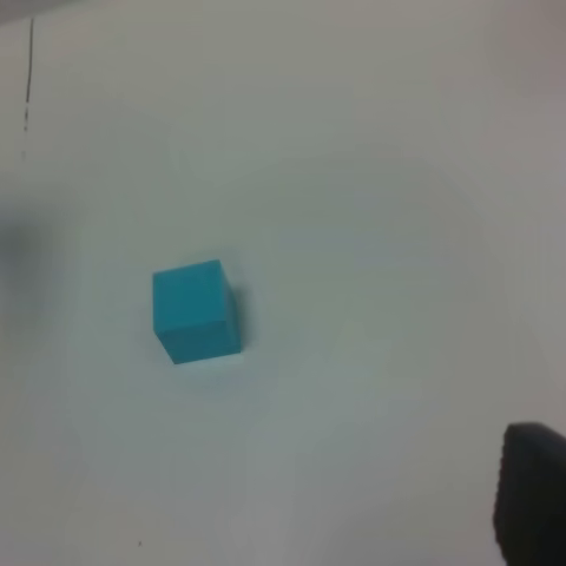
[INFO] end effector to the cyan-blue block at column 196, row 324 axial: 22.7 cm
